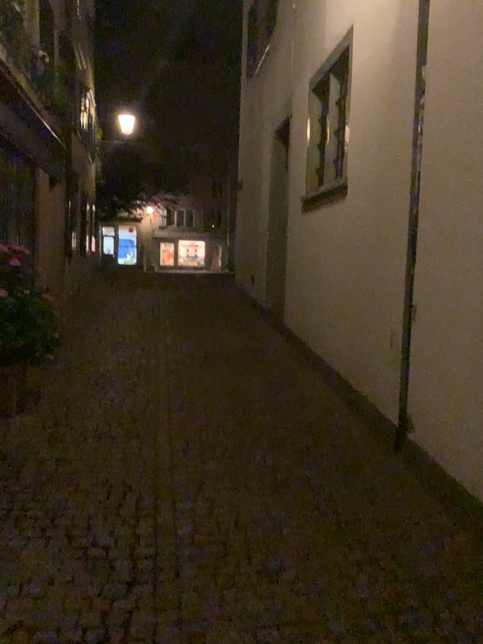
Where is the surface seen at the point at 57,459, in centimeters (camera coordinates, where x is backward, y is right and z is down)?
(-399, -115, 86)

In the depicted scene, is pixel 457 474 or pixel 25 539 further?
pixel 457 474

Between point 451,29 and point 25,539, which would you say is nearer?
point 25,539

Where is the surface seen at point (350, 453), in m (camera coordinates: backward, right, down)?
(-4.17, 0.72, 0.86)

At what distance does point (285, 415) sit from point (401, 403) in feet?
3.61

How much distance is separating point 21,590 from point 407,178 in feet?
10.4

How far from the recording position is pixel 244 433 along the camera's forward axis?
179 inches

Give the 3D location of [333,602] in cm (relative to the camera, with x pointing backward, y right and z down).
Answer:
(-259, 37, 113)

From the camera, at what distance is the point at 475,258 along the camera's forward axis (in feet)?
10.3

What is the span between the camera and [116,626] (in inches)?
97.2

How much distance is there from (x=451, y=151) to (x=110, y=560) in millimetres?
2700

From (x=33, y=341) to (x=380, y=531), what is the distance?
9.65ft

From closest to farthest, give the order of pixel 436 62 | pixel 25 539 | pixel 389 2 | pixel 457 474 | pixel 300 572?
pixel 300 572
pixel 25 539
pixel 457 474
pixel 436 62
pixel 389 2

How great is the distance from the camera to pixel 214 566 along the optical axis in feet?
9.42

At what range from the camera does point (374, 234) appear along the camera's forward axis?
15.0 feet

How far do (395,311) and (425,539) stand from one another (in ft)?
5.10

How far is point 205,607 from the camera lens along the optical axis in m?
2.58

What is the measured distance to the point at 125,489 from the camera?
144 inches

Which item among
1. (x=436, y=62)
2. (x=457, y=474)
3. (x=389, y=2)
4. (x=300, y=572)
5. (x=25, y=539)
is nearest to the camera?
(x=300, y=572)

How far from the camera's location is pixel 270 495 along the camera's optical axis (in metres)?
3.60

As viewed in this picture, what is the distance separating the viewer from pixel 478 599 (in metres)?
2.59

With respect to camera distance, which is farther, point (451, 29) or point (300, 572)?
point (451, 29)

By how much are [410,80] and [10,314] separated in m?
3.23
